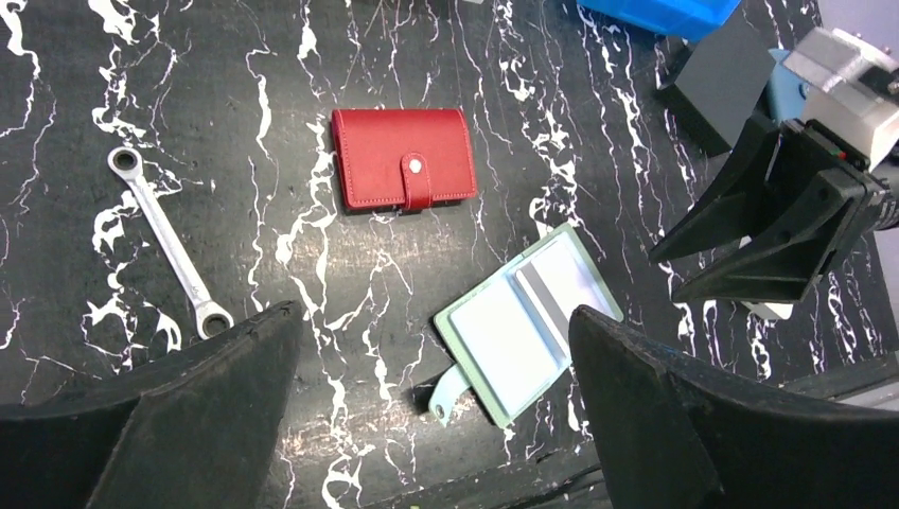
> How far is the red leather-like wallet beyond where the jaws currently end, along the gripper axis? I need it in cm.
20.3 cm
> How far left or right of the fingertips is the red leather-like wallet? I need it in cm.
2.5 cm to the left
